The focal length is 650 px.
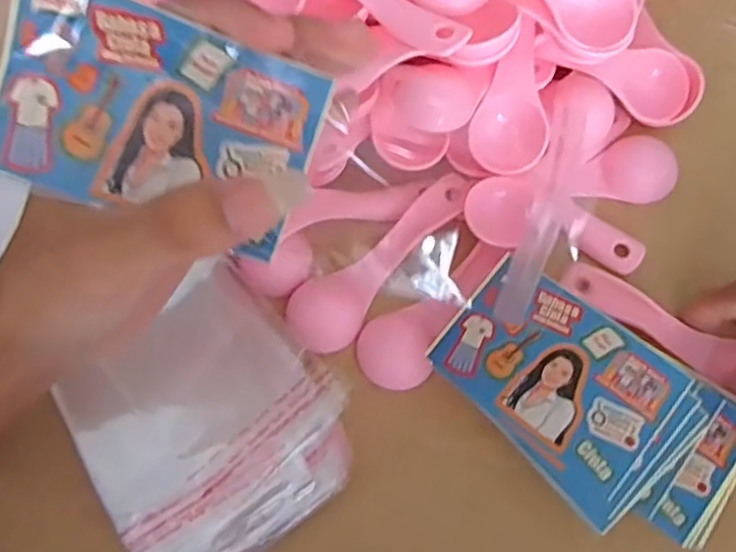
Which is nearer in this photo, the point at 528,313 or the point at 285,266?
the point at 528,313

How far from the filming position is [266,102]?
0.625 ft

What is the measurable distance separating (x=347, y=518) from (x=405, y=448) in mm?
40

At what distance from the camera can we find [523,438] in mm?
262

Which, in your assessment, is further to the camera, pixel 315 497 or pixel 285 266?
pixel 285 266

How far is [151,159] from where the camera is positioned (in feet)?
0.64

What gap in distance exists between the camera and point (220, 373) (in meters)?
0.34

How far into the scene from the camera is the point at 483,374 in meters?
0.27

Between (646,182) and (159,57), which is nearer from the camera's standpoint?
(159,57)

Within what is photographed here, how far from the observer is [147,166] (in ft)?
0.64

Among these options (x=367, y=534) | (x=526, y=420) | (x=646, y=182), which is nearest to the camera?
(x=526, y=420)

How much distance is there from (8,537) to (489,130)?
27.9 centimetres

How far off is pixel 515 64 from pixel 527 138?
3.4cm

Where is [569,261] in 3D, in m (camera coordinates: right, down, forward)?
(0.097, -0.007, 0.310)

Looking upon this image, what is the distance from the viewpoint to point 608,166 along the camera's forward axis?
32.5cm

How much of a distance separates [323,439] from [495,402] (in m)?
0.07

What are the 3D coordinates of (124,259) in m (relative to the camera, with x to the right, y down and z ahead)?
(-0.066, -0.005, 0.178)

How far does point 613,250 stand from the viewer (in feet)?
1.02

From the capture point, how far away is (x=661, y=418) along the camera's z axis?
0.845ft

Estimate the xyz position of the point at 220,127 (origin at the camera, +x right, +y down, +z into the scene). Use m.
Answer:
(-0.044, -0.045, 0.195)

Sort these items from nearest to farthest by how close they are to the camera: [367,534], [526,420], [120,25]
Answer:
[120,25]
[526,420]
[367,534]

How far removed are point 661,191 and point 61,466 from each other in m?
0.30

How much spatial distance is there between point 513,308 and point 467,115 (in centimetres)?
9.4
